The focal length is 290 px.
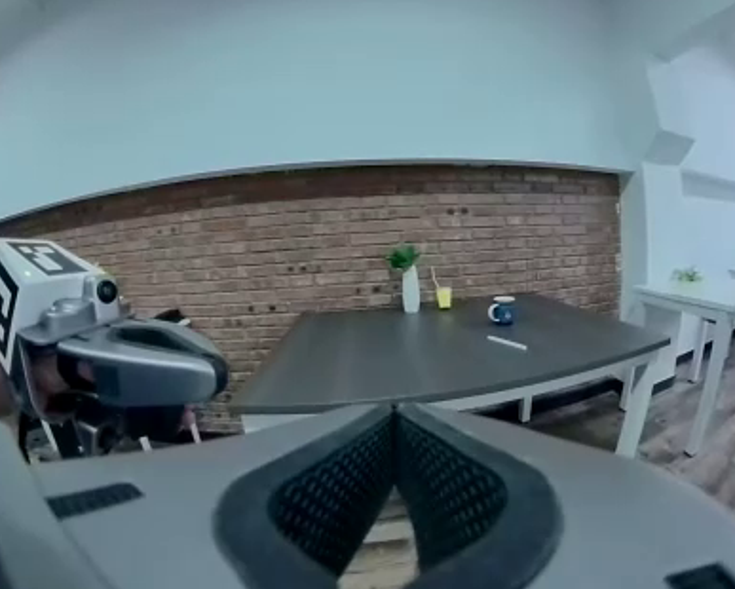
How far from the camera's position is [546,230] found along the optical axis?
134.6cm

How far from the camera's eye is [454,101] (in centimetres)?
109.5

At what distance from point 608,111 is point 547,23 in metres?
0.623

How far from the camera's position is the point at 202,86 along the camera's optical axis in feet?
3.432

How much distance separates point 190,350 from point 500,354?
2.473 feet

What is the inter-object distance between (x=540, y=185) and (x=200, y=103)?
1756 mm

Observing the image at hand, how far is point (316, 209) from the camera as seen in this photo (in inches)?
51.30

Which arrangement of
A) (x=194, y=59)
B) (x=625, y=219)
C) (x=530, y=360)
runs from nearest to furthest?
(x=530, y=360)
(x=194, y=59)
(x=625, y=219)

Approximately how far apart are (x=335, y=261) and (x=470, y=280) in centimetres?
67.5

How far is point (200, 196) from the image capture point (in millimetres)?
1274

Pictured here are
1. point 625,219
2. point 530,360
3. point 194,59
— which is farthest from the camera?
point 625,219

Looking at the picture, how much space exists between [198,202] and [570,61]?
2.143 meters

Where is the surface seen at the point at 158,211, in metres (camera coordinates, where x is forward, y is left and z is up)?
(1.279, 1.082, 0.396)

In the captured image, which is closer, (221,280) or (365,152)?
(365,152)

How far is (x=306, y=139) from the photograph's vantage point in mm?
1117

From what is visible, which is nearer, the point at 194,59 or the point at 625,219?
the point at 194,59

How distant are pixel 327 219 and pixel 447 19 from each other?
118.8 centimetres

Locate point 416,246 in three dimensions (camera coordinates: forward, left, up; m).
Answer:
(1.345, -0.236, 0.233)

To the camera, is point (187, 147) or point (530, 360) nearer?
point (530, 360)

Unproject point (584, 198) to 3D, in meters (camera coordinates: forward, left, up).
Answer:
(1.318, -1.242, 0.533)

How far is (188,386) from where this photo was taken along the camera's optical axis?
0.153m

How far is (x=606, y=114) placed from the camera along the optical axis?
3.618 feet

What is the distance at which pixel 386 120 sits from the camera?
3.633ft
